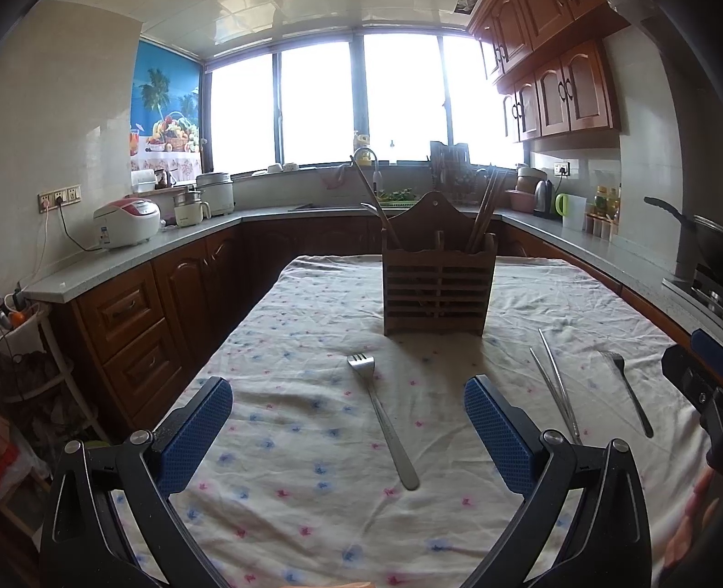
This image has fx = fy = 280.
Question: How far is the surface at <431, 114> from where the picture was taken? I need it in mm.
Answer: 1776 mm

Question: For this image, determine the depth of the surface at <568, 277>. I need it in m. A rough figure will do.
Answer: 0.57 m

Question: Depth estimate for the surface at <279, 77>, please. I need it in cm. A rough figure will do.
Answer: 173 cm

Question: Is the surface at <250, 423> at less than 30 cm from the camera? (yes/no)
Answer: yes

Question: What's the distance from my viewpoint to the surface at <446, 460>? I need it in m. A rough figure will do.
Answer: 0.19 m

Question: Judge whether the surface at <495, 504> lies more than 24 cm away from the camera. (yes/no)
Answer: no

